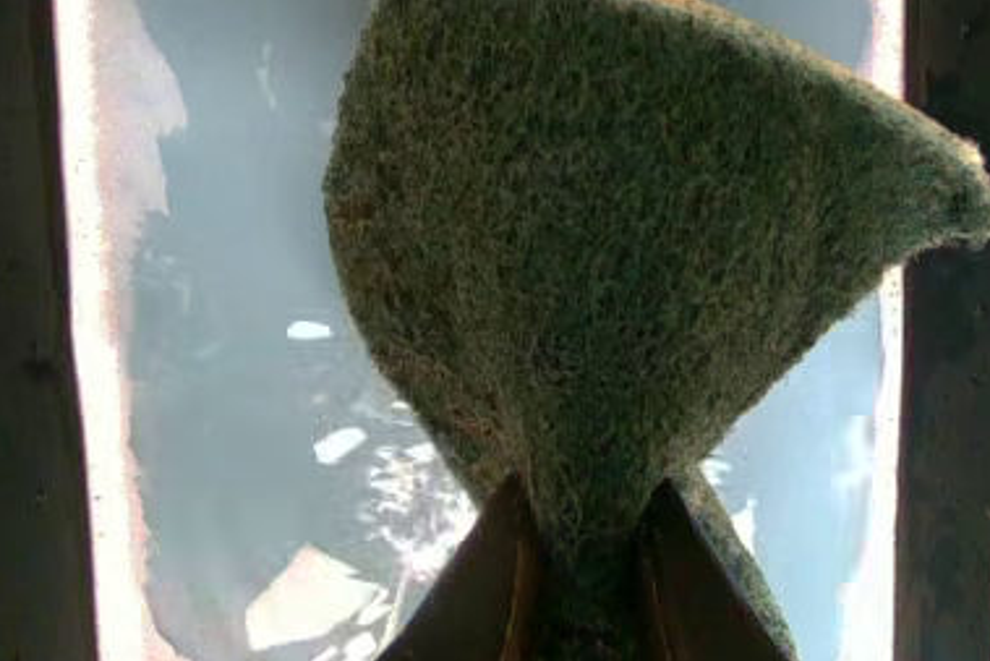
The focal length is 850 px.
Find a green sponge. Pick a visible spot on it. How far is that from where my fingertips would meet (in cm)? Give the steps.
Where the fingertips would meet: at (577, 519), depth: about 9.5 cm
Green sponge: at (636, 192), depth: about 8.3 cm
Ahead = object depth - fingertip depth = 8.3 - 9.5 = -1.2 cm
Right of the fingertips: about 0.6 cm
Down from the fingertips: about -3.6 cm
Straight-line distance = sqrt(ahead^2 + right^2 + down^2) = sqrt((-1.2)^2 + 0.6^2 + (-3.6)^2) = 3.8 cm
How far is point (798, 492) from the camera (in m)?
0.19
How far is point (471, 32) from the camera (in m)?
0.08
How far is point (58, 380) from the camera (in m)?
0.18
